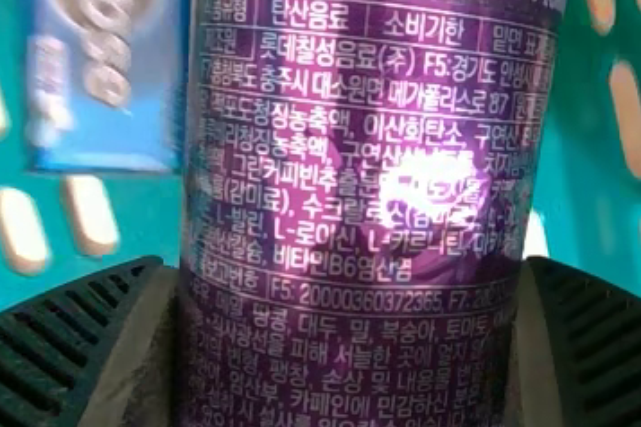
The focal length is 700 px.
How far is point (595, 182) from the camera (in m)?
0.172
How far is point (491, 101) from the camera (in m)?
0.094
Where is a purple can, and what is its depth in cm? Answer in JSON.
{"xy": [354, 155], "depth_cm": 9.0}
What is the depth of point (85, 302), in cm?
10.6
